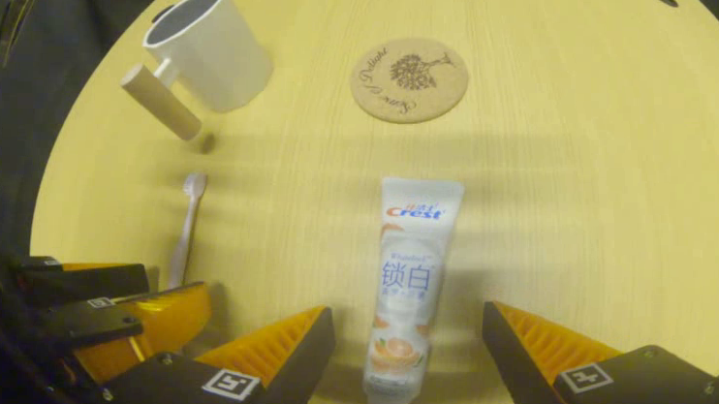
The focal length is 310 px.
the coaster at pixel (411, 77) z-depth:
22.7 centimetres
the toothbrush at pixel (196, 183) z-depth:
19.6 centimetres
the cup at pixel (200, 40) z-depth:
15.2 centimetres
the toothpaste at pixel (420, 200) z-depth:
17.6 centimetres
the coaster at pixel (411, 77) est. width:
8.9 centimetres
